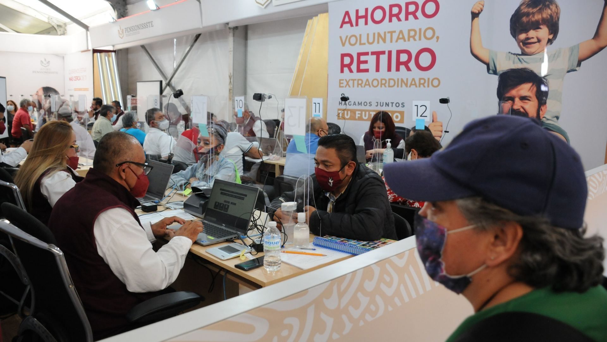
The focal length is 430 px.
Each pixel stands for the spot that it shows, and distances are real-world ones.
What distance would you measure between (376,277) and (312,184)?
58.7 inches

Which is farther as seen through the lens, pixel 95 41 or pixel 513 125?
pixel 95 41

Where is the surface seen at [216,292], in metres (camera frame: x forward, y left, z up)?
(3.12, 0.63, -0.88)

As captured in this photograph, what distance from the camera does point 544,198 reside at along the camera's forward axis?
678 millimetres

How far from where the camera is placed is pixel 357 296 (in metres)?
1.28

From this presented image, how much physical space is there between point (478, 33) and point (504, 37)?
311 millimetres

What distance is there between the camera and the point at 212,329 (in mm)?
952

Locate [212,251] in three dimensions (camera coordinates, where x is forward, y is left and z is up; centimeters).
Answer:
(233, 49, -44)

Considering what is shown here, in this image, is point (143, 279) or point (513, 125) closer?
point (513, 125)

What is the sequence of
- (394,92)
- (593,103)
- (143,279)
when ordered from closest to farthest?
(143,279)
(593,103)
(394,92)

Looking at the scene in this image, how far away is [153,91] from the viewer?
36.4 ft

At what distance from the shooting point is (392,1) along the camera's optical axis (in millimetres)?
6023

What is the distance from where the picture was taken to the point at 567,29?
15.6 ft

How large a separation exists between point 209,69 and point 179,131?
3766 mm

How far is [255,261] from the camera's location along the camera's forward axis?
7.15 feet

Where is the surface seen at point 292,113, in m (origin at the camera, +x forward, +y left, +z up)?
(2.87, 0.07, 0.38)

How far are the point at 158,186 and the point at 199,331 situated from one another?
288 cm

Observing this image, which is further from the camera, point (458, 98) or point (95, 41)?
point (95, 41)

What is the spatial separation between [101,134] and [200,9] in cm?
323

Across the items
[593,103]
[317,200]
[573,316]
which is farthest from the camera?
[593,103]

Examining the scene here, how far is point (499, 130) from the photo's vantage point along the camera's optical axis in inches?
28.3

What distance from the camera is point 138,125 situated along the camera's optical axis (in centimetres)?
722

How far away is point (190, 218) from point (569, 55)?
4441mm
